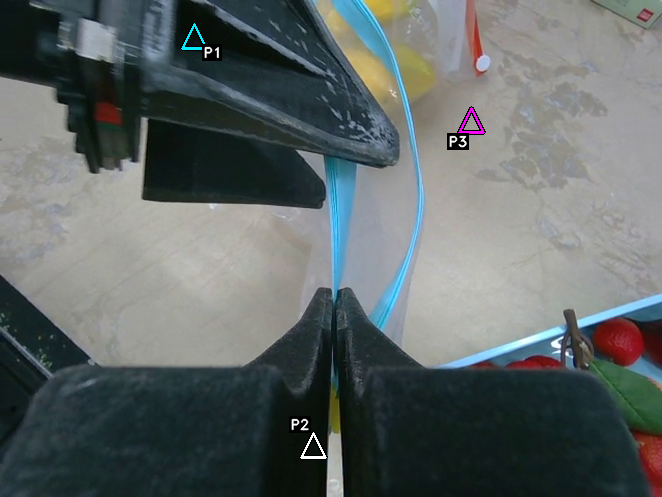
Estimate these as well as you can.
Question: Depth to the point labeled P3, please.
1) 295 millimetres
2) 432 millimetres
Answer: 2

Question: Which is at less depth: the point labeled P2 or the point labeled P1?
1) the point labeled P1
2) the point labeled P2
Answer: 2

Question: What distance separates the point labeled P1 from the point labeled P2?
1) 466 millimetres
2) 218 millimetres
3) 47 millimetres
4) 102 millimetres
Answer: 4

